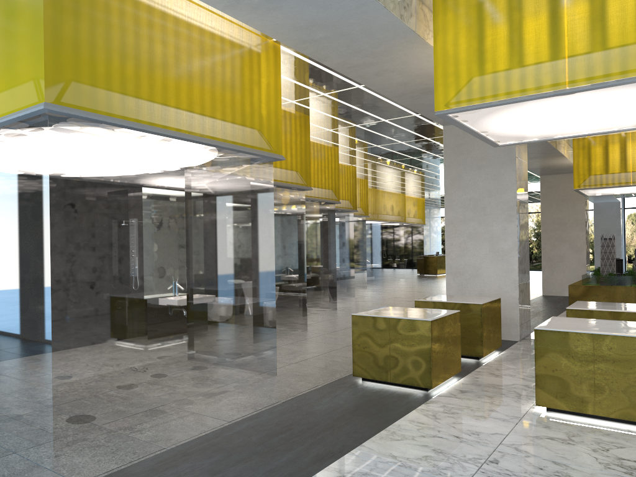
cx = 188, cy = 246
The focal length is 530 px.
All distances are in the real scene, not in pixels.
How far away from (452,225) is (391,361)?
6.54 metres

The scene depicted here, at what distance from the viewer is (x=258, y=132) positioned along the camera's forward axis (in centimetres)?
895

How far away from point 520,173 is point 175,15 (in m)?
9.95

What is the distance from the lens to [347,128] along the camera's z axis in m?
16.2

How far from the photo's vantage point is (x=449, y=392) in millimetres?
8224

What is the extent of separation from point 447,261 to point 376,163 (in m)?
10.4

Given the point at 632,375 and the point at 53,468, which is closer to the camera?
the point at 53,468

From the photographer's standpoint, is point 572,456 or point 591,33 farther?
point 591,33

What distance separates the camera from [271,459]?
5735 mm

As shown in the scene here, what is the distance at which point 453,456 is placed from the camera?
5.75m

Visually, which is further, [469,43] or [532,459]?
[469,43]

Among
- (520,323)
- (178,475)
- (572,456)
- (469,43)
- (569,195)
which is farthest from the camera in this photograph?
(569,195)

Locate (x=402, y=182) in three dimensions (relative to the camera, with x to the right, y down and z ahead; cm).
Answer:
(1209, -364, 2998)

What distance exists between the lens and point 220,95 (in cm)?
820

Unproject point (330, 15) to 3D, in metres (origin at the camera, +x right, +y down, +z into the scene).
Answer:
(1.89, -3.07, 7.03)

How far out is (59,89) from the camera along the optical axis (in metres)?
6.04

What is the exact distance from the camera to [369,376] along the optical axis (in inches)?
344

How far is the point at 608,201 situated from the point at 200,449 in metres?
45.3

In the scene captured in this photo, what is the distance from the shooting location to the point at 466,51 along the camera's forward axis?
7181mm

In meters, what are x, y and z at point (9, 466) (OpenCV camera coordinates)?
(-1.93, 2.34, 5.64)

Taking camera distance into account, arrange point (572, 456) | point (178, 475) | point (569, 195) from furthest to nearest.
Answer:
point (569, 195)
point (572, 456)
point (178, 475)

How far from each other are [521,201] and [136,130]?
10.6 meters

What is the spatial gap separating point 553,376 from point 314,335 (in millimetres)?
6964
